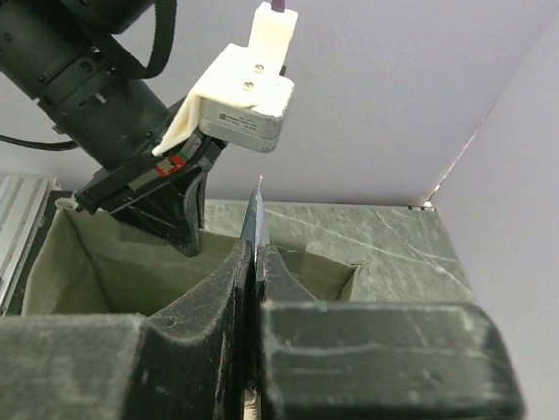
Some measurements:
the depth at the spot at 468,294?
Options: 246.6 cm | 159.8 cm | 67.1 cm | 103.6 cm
67.1 cm
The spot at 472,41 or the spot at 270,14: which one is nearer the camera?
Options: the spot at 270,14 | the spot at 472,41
the spot at 270,14
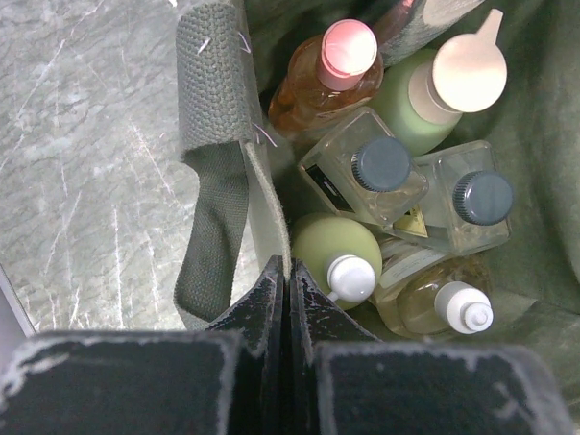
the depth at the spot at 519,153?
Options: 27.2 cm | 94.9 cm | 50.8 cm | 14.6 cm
27.2 cm
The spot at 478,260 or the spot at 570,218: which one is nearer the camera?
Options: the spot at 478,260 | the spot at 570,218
the spot at 570,218
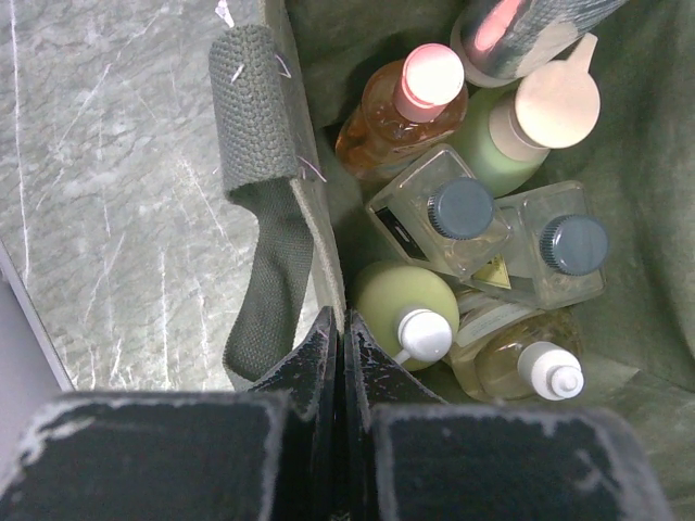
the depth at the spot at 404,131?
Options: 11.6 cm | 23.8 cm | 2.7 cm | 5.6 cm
23.8 cm
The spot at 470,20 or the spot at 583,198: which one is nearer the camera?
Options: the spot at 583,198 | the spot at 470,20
the spot at 470,20
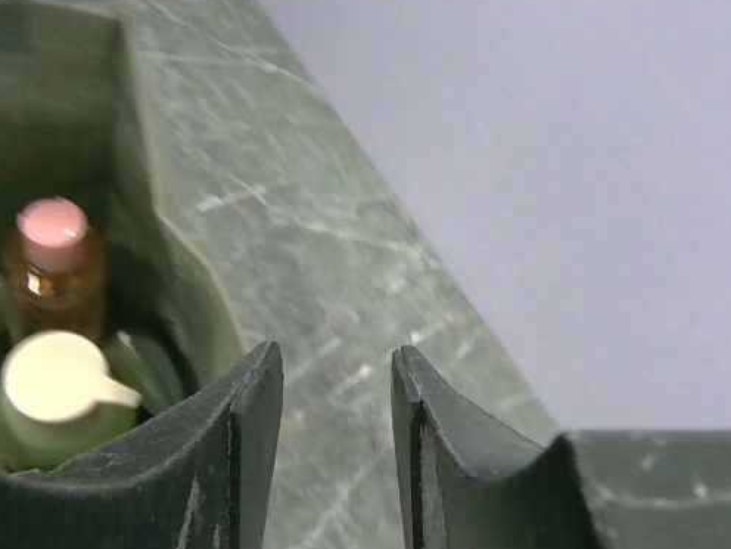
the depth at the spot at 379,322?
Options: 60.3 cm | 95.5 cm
60.3 cm
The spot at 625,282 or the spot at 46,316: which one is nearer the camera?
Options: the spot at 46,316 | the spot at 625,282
the spot at 46,316
